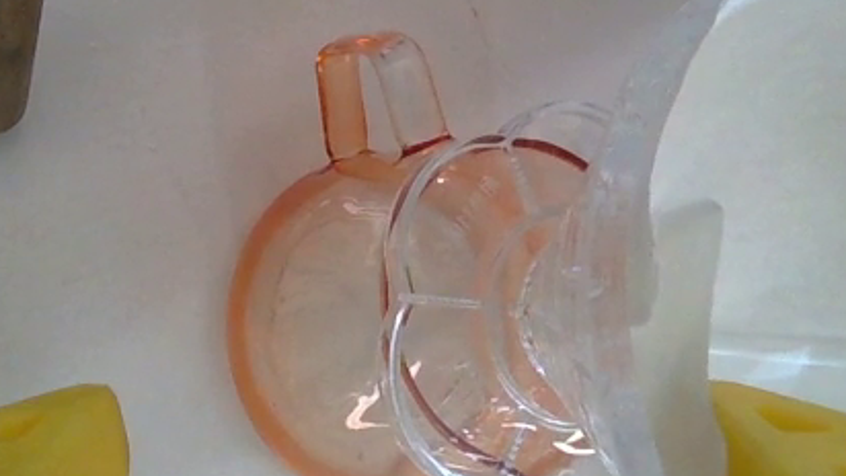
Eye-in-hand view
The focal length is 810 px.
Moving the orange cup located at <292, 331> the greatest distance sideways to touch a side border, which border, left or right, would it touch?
right

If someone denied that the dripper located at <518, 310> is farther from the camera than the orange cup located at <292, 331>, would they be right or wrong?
right

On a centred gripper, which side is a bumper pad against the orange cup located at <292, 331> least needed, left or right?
right

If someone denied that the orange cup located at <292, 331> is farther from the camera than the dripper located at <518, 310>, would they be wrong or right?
wrong

